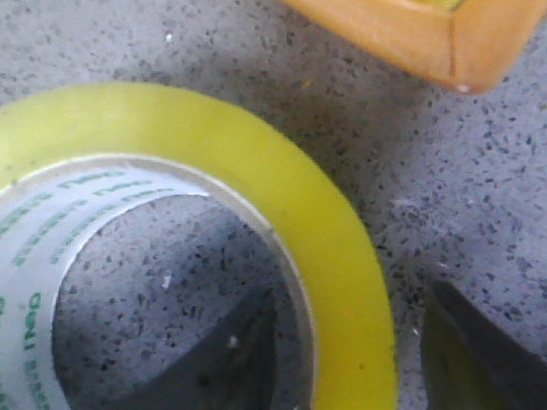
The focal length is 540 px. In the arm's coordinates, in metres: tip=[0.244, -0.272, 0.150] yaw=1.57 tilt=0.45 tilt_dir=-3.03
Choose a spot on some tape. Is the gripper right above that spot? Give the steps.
Tape: pixel (86, 152)
Spot straight below the gripper: (342, 349)
Offset right in the picture ≈ -0.047 m
Offset up in the picture ≈ 0.038 m
Picture right, in the arm's axes = (cos(yaw), sin(yaw)) = (cos(1.57), sin(1.57)) = (0.001, 1.000)
Picture up, in the arm's axes = (-sin(yaw), cos(yaw)) = (-1.000, 0.001)
Move = offset right × picture right + offset up × picture up = -0.047 × (0.001, 1.000) + 0.038 × (-1.000, 0.001) = (-0.038, -0.047) m
Goal = tip + move = (0.244, -0.272) + (-0.038, -0.047) = (0.206, -0.319) m
Distance to move = √((-0.038)² + (-0.047)²) = 0.060 m
Lined up (within 0.02 m)? 0.060 ≥ 0.02, so no
